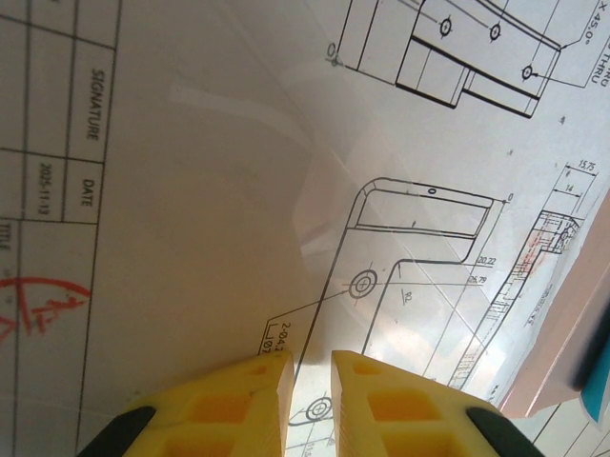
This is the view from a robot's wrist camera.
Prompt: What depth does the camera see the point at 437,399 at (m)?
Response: It's about 0.067 m away.

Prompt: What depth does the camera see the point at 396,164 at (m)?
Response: It's about 0.085 m away.

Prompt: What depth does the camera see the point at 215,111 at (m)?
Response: It's about 0.063 m away.

